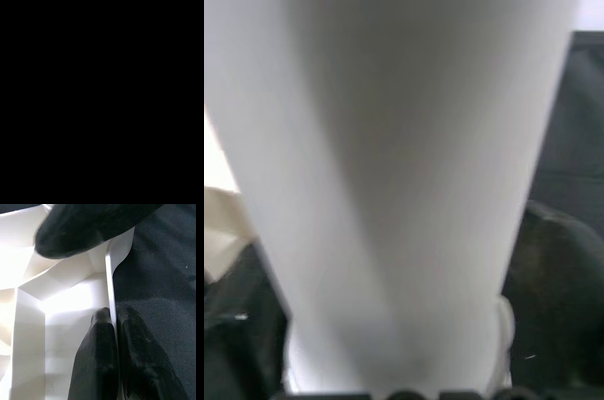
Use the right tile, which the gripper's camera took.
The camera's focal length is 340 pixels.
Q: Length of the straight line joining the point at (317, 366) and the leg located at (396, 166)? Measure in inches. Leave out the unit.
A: 1.7
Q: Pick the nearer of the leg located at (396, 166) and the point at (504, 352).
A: leg located at (396, 166)
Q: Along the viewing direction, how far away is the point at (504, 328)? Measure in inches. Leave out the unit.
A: 2.7
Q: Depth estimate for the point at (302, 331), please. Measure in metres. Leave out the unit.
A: 0.064
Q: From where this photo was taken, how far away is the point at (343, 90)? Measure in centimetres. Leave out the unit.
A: 4.6
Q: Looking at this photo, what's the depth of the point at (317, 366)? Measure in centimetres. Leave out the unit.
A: 6.6
